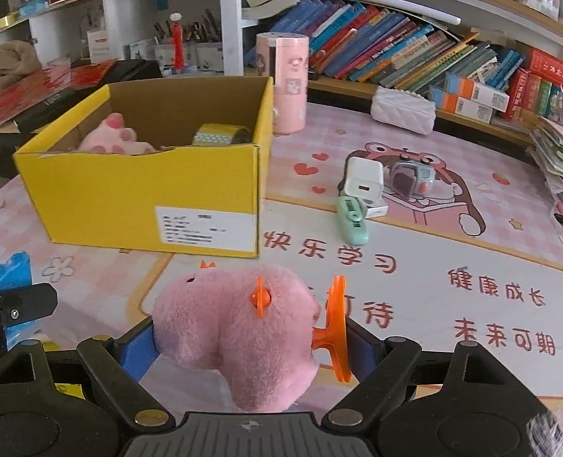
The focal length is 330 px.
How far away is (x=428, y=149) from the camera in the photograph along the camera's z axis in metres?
0.530

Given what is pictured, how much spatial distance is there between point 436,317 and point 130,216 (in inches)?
11.49

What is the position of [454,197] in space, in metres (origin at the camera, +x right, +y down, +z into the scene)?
(0.244, -0.045, 0.418)

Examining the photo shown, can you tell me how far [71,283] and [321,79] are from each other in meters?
0.637

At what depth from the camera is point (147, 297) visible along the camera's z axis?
10.42 inches

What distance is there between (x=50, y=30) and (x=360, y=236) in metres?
1.261

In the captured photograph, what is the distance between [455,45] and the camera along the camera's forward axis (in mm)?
551

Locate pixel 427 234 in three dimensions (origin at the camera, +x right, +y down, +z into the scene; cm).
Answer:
(16.7, 0.5, 35.2)

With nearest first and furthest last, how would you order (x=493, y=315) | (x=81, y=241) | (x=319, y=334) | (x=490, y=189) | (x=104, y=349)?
1. (x=104, y=349)
2. (x=319, y=334)
3. (x=493, y=315)
4. (x=81, y=241)
5. (x=490, y=189)

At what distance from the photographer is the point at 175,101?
1.342ft

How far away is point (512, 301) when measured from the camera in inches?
11.01

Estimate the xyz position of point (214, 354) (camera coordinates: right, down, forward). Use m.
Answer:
(-0.024, 0.046, 0.112)

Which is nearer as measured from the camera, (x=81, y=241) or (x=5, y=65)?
(x=81, y=241)

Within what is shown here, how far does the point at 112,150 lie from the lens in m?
0.327

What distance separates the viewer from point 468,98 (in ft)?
1.873

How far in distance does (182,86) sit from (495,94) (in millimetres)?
607

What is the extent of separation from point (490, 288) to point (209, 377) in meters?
0.288

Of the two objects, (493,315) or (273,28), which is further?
(273,28)

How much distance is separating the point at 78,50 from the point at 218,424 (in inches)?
55.16

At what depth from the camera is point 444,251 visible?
0.332 metres

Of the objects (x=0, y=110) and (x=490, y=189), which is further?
(x=0, y=110)

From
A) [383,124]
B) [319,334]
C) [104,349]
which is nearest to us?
[104,349]

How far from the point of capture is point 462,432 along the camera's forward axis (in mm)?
47
